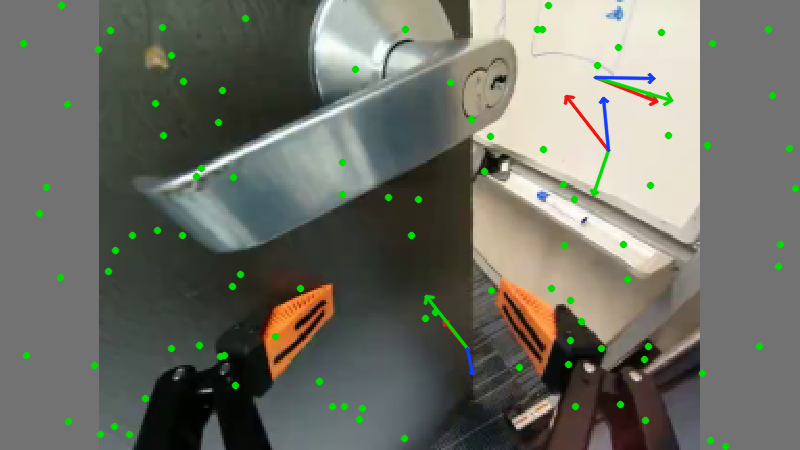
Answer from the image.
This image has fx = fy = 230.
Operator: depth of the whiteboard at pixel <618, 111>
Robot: 36.3 cm
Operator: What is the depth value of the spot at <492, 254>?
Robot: 111.2 cm
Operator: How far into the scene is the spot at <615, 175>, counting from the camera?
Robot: 40.0 cm
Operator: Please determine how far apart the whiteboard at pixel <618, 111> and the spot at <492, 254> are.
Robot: 82.9 cm
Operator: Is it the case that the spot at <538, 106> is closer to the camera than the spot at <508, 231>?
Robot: Yes
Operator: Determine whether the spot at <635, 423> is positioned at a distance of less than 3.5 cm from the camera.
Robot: No
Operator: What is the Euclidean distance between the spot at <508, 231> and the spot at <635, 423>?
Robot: 96.0 cm
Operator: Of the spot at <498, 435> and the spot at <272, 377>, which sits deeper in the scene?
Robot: The spot at <498, 435>
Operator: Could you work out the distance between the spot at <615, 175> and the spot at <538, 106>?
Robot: 21.4 cm
